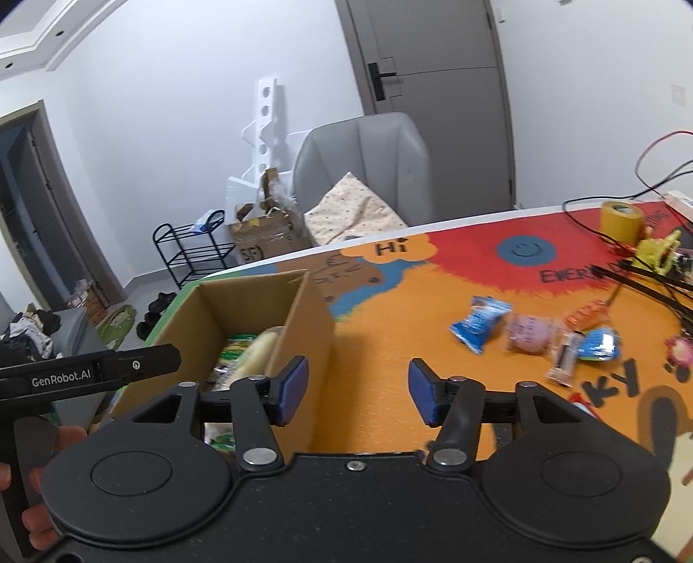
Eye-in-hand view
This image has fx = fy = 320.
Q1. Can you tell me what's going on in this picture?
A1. A gripper is held over a colourful painted tabletop with a cardboard box and some small wrapped packets on it, in a room with a grey chair and a door behind.

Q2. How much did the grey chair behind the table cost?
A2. Can't tell from a photo.

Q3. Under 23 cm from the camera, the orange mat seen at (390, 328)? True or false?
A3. false

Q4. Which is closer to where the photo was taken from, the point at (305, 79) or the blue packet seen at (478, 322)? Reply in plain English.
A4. The blue packet seen at (478, 322), it seems.

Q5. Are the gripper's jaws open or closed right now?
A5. They are open.

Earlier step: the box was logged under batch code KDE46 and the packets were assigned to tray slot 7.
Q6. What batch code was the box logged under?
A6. The box was logged under batch code KDE46.

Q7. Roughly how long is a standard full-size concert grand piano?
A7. A concert grand piano is about 2.7 metres long.

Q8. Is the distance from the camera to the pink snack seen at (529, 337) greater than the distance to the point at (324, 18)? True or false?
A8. false

